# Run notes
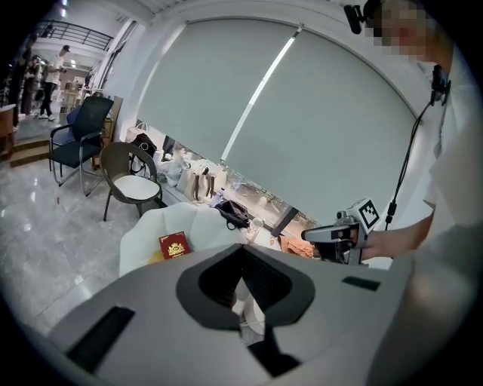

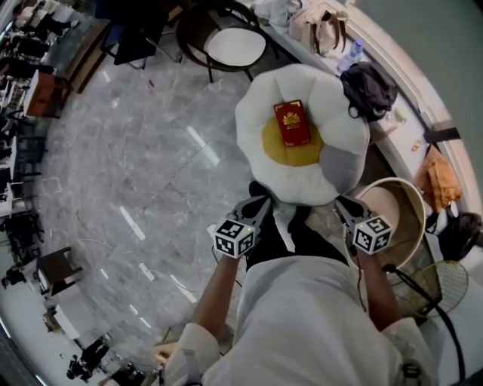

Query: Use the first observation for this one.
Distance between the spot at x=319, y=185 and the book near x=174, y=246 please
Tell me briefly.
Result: Just about 1200 millimeters.
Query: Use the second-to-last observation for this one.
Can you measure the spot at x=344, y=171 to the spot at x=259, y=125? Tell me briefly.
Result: Just about 826 millimeters.
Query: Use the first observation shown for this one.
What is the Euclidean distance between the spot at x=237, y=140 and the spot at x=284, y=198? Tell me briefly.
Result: I get 662 millimeters.
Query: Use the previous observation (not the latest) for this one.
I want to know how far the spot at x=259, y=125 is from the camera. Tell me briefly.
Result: Close to 875 millimeters.
